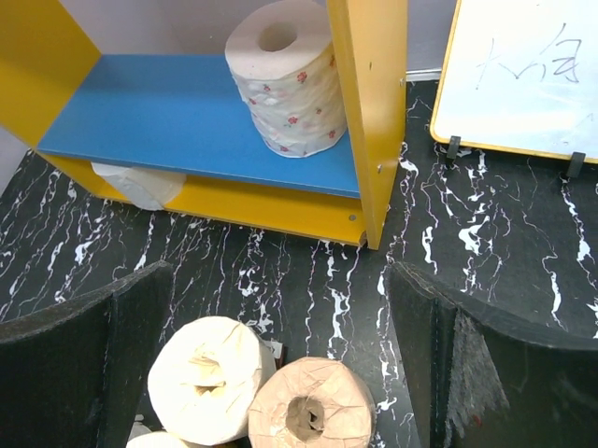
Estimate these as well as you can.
### Is the part of the blue board seen at x=161, y=112 lost if only the left half of the frame is kept?
(a) yes (b) no
b

### With a dark bar growing down from the image's top, would the white roll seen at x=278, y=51 stay uncovered longer than the paper towel wrapper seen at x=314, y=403?
(a) no (b) yes
a

### For a loop over y counting up from 0 in top-left-origin pixel coordinates, which is reached first, the white roll or the paper towel wrapper?
(a) the white roll (b) the paper towel wrapper
a

### If this photo were cropped to just its right half, would most of the blue board seen at x=161, y=112 survive the crop?
(a) no (b) yes
a

